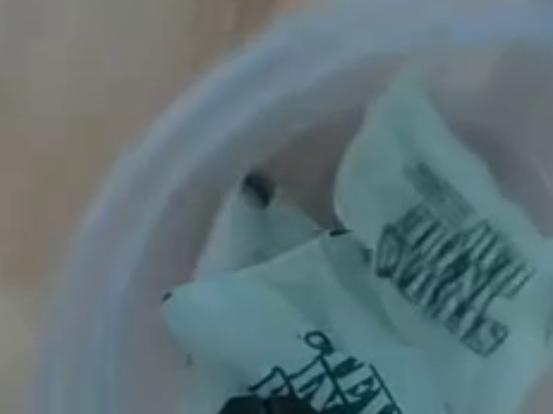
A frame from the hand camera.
How far is the sachets seen at 446,266 to pixel 175,29? Answer: 0.057 m.
How far is pixel 254,151 to pixel 106,374? Answer: 0.049 m.
How far is pixel 494,362 to pixel 479,297? Answer: 0.011 m.
How far is pixel 460,269 to pixel 156,123? Answer: 0.054 m.
Depth to pixel 494,362, please. Answer: 0.126 m.
How far away from the viewer does the sachets seen at 446,266 sit? Answer: 0.124 m.
Let me know whether pixel 175,29 is farther from the camera than 0.092 m. Yes or no? Answer: Yes.
Could you estimate how far pixel 106,374 is from the camera? Answer: 0.139 m.
